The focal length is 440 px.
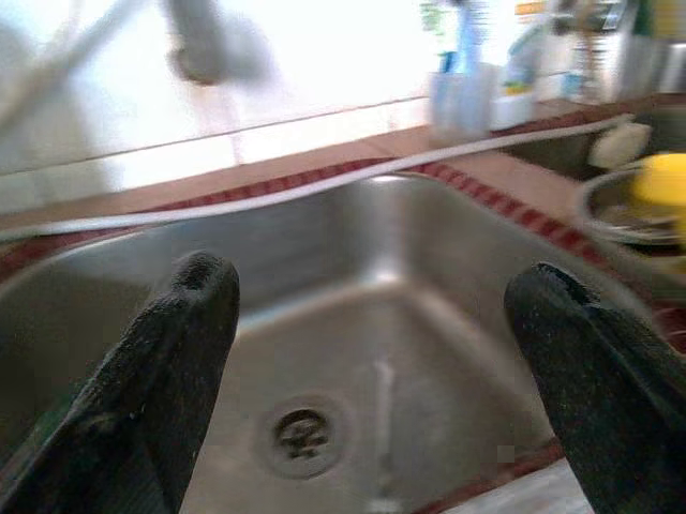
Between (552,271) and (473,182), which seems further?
(473,182)

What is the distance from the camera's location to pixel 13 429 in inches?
10.99

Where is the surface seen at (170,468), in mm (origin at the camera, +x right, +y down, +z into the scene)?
(-28, 33, 67)

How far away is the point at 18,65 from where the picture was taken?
1.148 ft

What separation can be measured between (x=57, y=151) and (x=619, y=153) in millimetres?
630

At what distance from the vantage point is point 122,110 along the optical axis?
39.6 centimetres

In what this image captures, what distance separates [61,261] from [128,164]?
11.8 centimetres

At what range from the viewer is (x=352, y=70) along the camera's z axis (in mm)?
470

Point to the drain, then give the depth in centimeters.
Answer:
[303, 434], 35.8 centimeters

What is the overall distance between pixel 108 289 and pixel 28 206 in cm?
11.8

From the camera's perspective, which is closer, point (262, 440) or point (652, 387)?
point (652, 387)

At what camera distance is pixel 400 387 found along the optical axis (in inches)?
15.42

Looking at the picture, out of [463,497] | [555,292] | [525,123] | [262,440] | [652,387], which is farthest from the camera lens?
[525,123]

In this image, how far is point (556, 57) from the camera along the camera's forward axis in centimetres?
56.6

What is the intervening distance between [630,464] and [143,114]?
1.460 ft

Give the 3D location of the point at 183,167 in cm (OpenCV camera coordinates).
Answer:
(-16.8, -9.1, 44.1)

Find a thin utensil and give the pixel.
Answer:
(382, 407)

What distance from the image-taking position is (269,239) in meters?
0.423

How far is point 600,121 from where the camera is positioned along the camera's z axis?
1.726 ft
